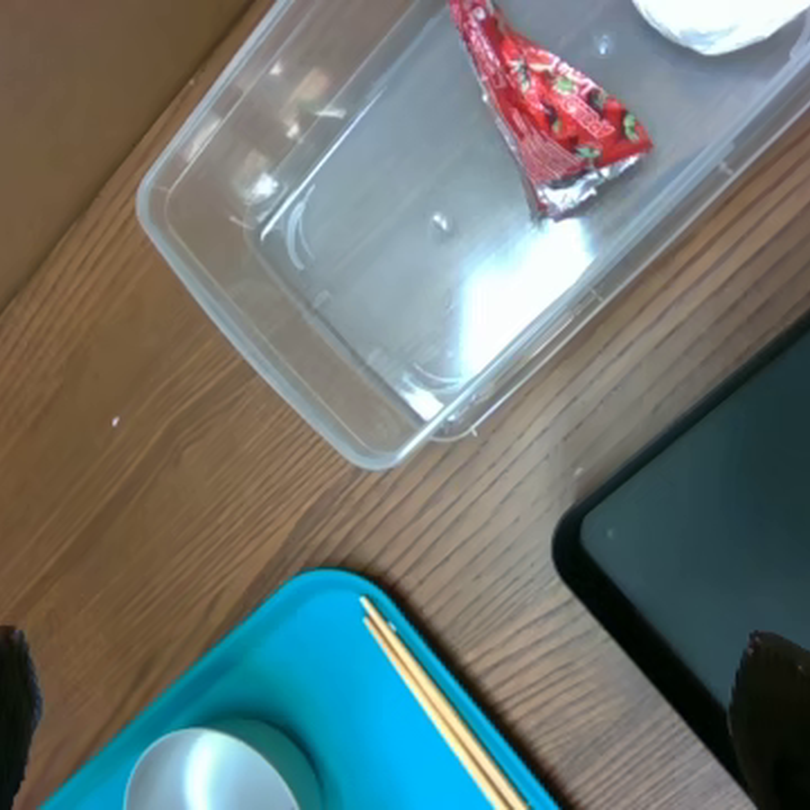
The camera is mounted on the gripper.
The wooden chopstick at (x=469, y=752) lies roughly 13.9 in from the fingertips.
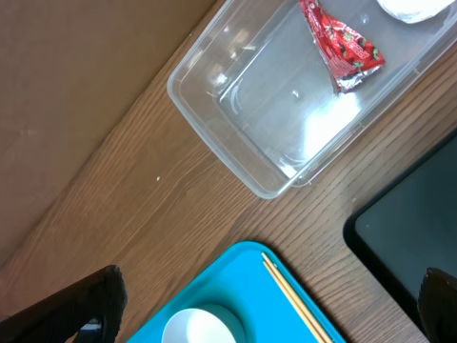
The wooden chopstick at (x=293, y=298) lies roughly 13.6 in from the fingertips.
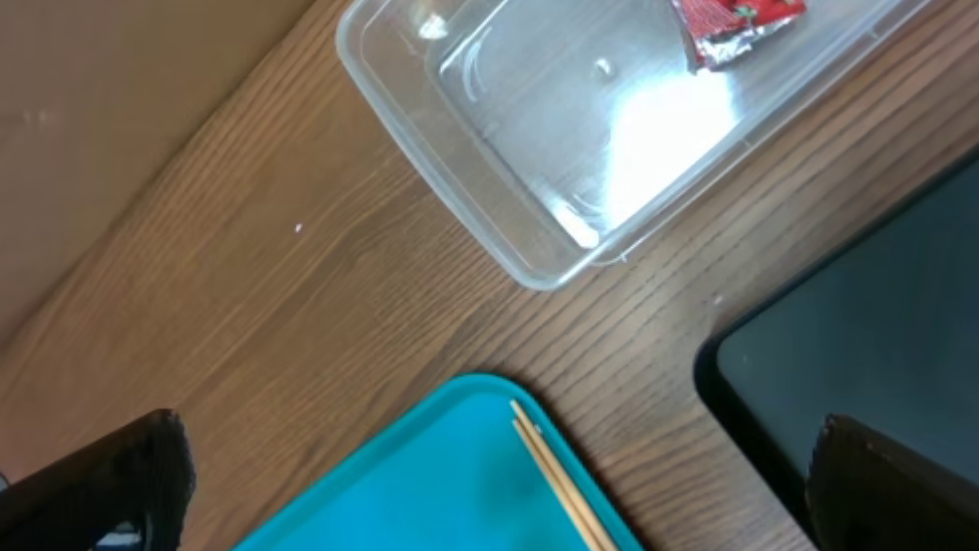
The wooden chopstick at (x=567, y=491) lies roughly 13.5 in from the fingertips.
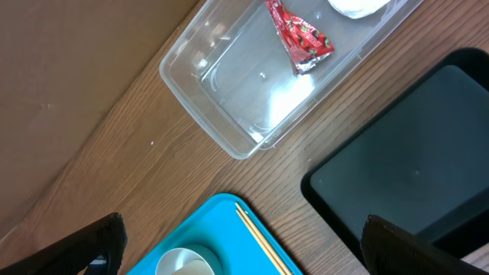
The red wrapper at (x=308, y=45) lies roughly 12.9 in from the fingertips.
